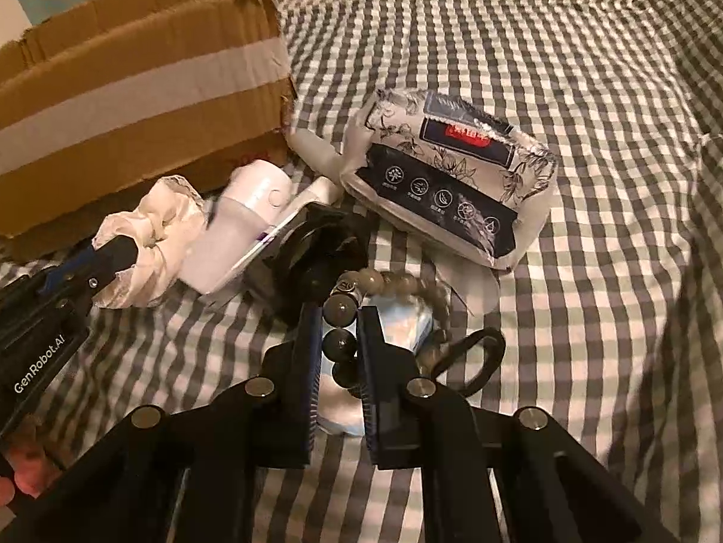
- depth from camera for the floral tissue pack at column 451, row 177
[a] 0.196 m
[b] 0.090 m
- a
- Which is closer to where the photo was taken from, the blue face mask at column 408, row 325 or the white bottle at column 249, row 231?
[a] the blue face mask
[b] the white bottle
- a
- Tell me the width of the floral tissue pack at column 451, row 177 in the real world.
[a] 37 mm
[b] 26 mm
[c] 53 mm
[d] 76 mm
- d
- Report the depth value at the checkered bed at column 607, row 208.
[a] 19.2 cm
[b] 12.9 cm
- a
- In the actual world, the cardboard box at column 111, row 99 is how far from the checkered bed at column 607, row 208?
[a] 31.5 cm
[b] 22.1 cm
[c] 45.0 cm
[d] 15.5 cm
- a
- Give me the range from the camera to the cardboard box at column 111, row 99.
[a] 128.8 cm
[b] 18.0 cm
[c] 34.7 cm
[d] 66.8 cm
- b
